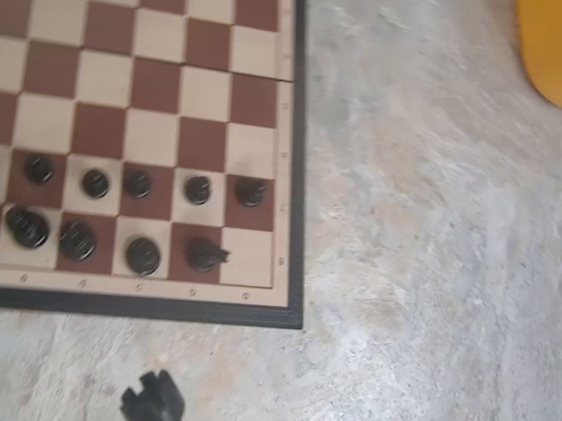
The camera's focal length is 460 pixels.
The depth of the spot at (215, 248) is 26.2 centimeters.
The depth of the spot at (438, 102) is 36.4 centimeters.
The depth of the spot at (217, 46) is 29.1 centimeters.
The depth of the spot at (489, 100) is 38.1 centimeters.
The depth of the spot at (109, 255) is 24.5 centimeters.
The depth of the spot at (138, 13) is 27.6 centimeters.
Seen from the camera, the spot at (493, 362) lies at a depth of 34.2 centimeters.
